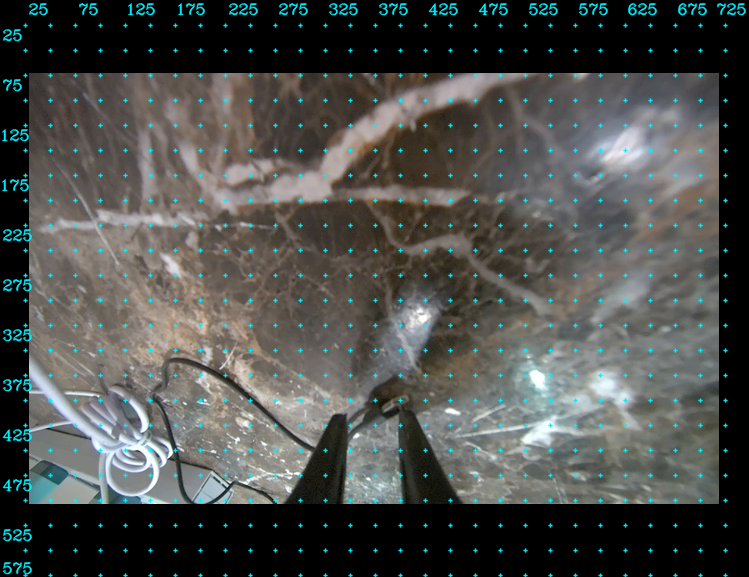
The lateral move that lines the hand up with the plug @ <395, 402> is 0.8 cm right.
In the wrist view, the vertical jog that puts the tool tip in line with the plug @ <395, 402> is 0.7 cm up.
